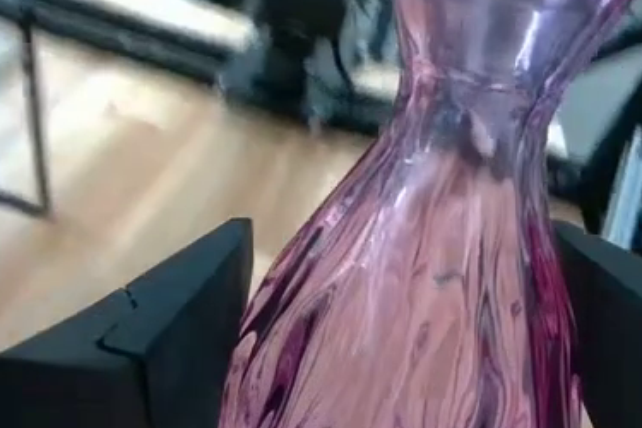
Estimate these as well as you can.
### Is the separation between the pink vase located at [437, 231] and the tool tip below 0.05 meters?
yep

